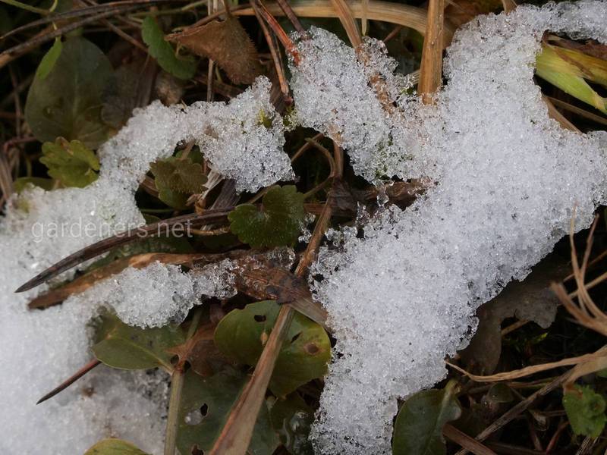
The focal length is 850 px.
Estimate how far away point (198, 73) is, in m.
0.209
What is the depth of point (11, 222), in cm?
21.7
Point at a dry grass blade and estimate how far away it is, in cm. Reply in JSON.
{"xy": [127, 239], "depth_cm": 19.9}
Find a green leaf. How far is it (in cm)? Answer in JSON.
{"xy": [294, 349], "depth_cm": 18.5}
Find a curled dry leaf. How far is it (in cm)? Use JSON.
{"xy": [224, 48], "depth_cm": 19.8}
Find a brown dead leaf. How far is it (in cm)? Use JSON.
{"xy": [517, 306], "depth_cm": 18.5}
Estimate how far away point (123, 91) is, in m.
0.214
